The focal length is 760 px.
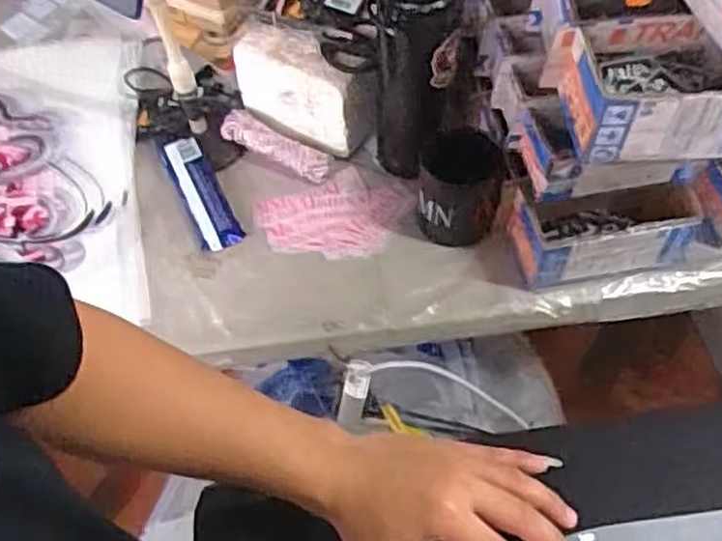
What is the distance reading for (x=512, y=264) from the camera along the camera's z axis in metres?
0.821

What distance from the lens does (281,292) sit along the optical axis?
78.8cm

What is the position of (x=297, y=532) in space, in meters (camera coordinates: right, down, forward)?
(-0.046, 0.190, 0.546)

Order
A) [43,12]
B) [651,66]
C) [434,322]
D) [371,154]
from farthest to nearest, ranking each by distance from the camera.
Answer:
[43,12], [371,154], [434,322], [651,66]

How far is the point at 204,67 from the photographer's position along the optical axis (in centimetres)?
95.5

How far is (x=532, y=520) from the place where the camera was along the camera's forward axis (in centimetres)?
49.0

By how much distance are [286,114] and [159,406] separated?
19.95 inches

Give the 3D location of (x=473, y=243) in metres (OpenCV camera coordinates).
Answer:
(0.122, -0.029, 0.836)

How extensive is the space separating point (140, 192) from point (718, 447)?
65.9cm

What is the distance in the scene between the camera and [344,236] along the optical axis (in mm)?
832

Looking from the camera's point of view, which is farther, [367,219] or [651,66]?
[367,219]

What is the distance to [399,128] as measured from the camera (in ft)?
2.774

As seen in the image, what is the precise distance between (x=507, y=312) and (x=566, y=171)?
0.562ft

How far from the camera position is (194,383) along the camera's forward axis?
0.469m

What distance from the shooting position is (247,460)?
477mm

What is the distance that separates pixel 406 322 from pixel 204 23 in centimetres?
51.7

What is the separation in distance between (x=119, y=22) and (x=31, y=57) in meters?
0.134

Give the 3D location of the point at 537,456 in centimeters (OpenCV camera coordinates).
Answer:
(12.5, 13.1, 54.1)

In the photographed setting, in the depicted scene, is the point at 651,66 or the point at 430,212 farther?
the point at 430,212

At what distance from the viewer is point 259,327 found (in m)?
0.774

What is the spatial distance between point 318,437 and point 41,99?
2.239 ft

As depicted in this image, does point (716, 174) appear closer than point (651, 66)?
No

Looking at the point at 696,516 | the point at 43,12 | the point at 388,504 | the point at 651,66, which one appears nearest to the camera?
the point at 388,504
